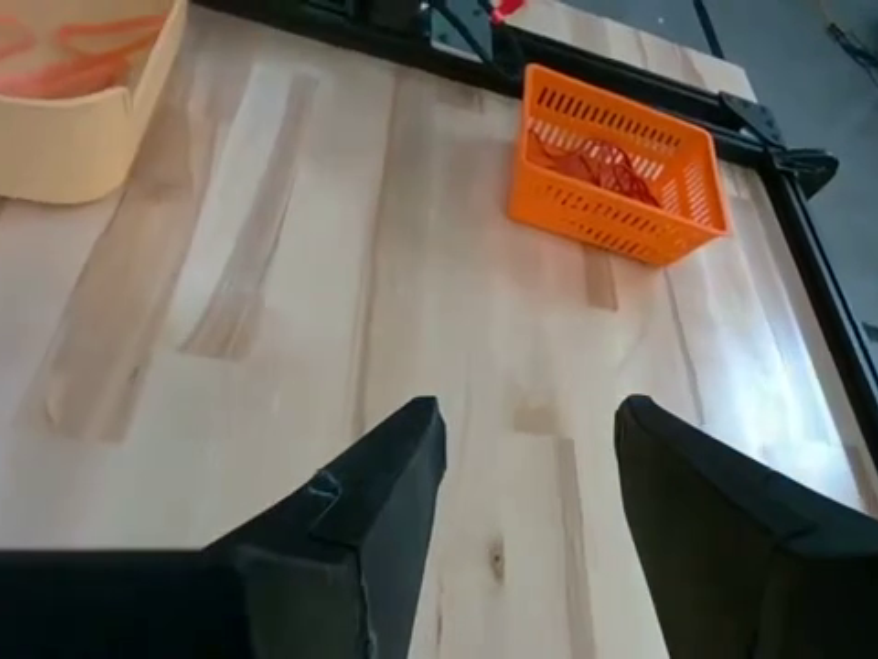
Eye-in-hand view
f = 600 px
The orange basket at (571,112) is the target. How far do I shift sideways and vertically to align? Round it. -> Correction is 6 cm right and 5 cm up.
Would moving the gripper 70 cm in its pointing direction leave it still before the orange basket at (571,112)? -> no
